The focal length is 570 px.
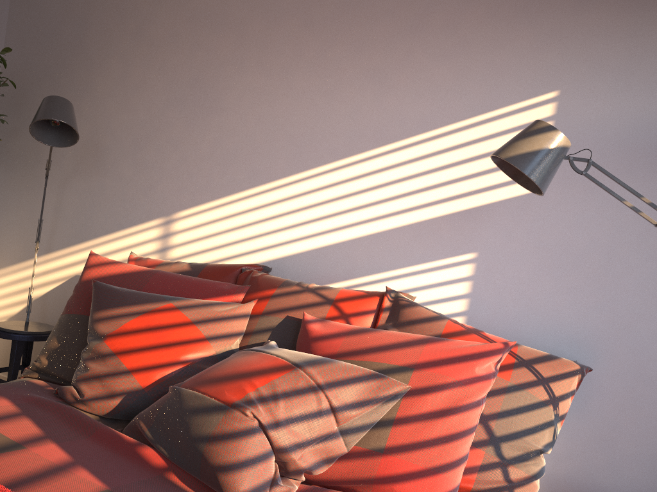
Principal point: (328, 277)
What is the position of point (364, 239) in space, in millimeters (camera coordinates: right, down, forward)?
(153, -164, 2447)

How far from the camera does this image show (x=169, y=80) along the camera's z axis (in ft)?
9.65

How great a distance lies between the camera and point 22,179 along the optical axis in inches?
135

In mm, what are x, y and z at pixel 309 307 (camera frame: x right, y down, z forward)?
(-72, 115, 2168)

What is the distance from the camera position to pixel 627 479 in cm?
199

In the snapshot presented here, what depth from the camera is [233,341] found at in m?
2.04

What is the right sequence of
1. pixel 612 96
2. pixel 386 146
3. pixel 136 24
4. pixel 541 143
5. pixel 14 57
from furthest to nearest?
pixel 14 57, pixel 136 24, pixel 386 146, pixel 612 96, pixel 541 143

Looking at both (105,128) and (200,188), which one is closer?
(200,188)

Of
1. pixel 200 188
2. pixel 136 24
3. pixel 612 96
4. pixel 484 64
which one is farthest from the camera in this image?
pixel 136 24

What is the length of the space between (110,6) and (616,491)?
11.0 feet

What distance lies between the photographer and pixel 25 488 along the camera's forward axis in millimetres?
1206

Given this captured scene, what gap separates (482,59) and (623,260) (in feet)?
3.10

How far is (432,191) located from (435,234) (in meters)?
0.18

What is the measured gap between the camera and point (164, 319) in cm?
200

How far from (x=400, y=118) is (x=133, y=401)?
1525 millimetres

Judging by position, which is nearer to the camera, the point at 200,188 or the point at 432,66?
the point at 432,66

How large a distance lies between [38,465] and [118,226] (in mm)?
1938

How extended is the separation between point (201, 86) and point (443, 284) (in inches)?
62.3

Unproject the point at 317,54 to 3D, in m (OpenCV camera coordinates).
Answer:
(-0.05, -1.01, 2.57)

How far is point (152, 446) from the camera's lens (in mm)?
1589

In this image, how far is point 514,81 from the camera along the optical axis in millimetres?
2193

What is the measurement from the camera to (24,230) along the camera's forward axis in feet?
11.2

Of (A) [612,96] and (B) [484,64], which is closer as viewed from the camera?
(A) [612,96]
